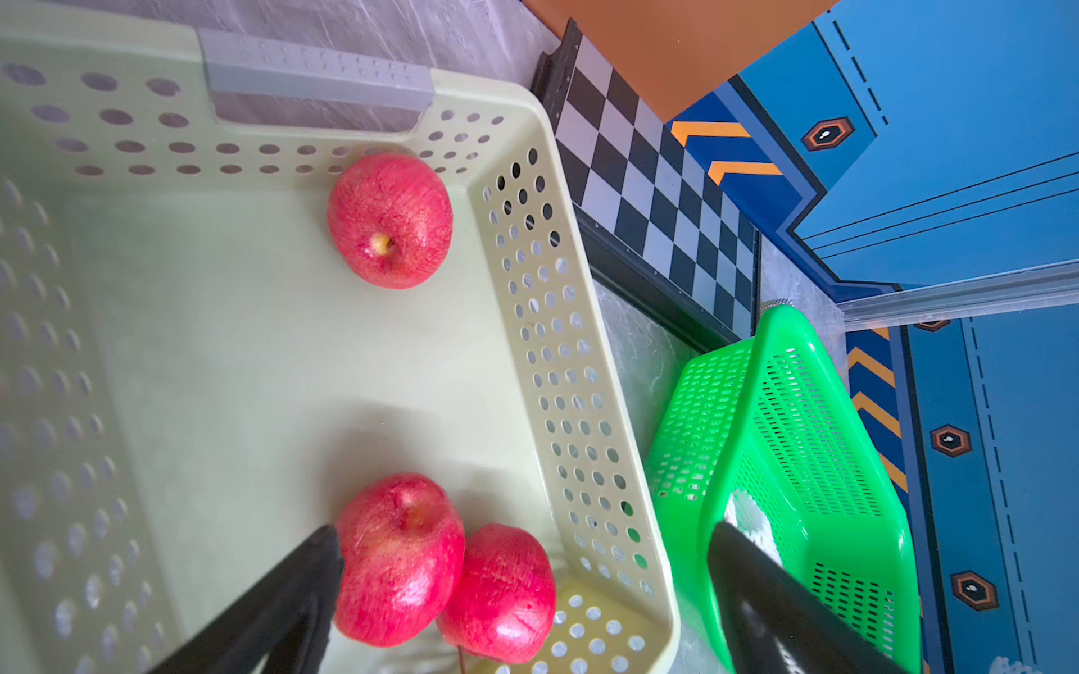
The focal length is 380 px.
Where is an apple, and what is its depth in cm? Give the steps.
Position in the image: (388, 214)
Edge pixels: (328, 221), (452, 221)
Span in the image = 452 − 328 = 124 px
True span ≈ 5.8 cm
Depth = focal length × true span / span in the image = 380 × 5.8 / 124 = 17.8 cm
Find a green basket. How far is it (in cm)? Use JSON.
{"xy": [837, 537], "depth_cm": 44.9}
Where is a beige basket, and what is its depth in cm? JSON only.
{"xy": [219, 382], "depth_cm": 17.1}
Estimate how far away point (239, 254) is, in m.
0.181
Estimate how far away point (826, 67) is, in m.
0.360
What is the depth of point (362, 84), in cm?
14.6
